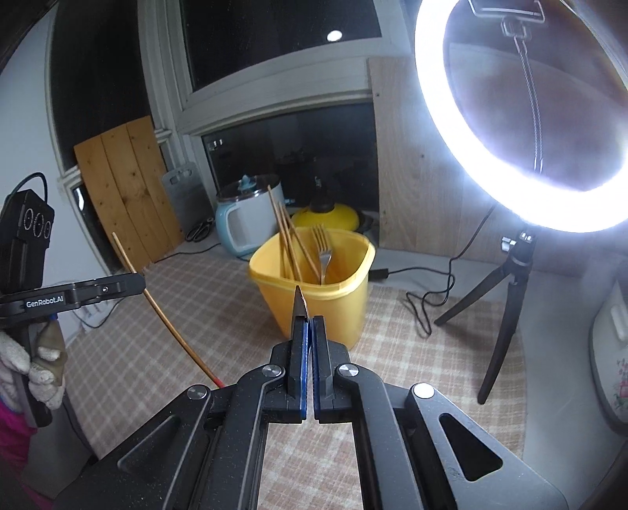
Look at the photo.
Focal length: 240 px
**I want the depth gap: how far behind the fork at <324, 250> is the surface at <112, 165>, in cm? Return JSON.**
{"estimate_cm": 12.1}

**From this vantage point, how far off is the chopsticks at <286, 241>, in cm? Return JSON.**
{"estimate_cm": 34.0}

**What's the straight distance from the surface at <380, 81> over to the surface at <177, 309>, in cm? Return JSON.**
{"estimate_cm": 61.4}

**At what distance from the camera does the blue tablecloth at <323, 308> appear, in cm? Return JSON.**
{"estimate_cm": null}

